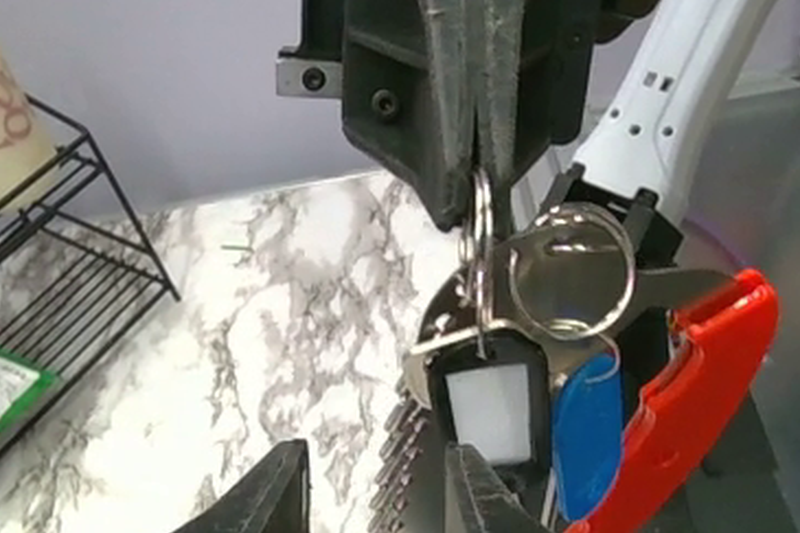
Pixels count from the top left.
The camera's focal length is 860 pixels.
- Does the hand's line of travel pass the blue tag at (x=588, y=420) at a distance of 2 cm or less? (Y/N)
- N
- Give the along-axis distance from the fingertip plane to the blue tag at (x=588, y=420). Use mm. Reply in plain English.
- Moving straight along its axis, the tool tip reaches the level of the blue tag at (x=588, y=420) after 17 mm.
